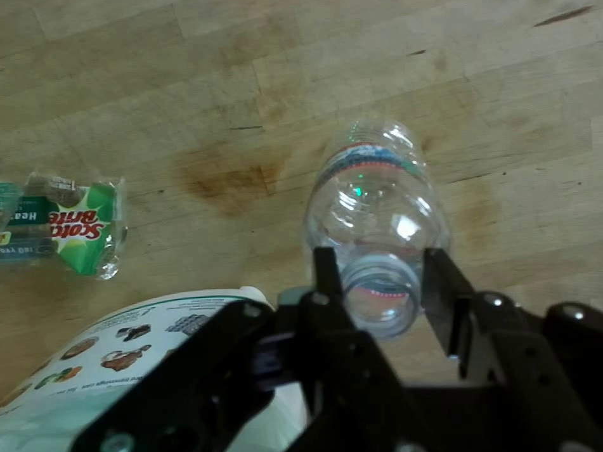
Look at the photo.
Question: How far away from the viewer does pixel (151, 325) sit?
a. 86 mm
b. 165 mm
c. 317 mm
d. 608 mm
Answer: c. 317 mm

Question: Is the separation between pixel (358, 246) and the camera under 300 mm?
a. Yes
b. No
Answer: a. Yes

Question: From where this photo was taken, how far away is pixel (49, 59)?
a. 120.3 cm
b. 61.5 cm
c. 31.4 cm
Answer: c. 31.4 cm

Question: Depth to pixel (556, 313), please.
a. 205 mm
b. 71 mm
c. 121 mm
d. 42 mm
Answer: c. 121 mm

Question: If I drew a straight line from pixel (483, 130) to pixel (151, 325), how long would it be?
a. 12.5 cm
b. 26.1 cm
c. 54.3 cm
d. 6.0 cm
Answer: b. 26.1 cm

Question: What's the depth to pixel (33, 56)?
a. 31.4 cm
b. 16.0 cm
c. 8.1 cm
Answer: a. 31.4 cm

